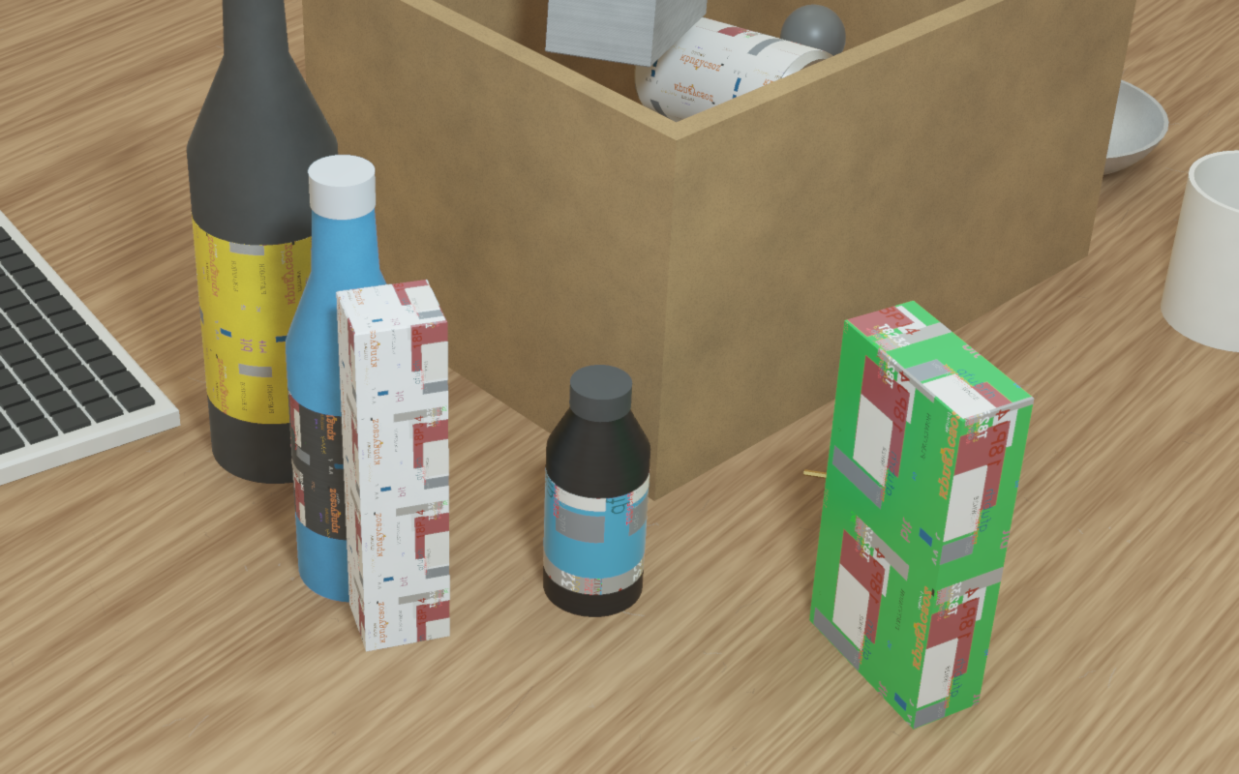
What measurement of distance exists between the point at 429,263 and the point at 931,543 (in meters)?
0.394

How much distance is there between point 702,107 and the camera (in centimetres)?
126.9

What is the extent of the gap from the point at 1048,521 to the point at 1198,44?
65.6 centimetres

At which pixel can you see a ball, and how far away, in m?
(815, 29), 1.275 m

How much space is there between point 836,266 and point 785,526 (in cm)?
15.1

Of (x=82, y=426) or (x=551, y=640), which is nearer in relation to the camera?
(x=551, y=640)

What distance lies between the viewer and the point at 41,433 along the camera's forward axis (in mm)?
1153

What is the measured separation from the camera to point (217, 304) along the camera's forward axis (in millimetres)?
1096

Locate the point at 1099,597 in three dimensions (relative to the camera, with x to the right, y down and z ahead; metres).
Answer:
(0.248, 0.109, 1.100)

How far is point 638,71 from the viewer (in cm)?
129.9

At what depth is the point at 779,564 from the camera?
3.648ft

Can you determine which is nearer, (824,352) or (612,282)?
(612,282)

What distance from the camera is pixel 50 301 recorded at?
1.263 m

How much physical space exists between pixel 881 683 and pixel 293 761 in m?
0.282

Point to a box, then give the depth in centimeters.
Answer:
(395, 461), 98.4 centimeters

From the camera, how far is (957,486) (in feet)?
3.057

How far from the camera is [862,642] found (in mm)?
1033

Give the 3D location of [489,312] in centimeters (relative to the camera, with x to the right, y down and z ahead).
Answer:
(-7.4, -4.2, 120.0)

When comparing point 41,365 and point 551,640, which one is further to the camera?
point 41,365
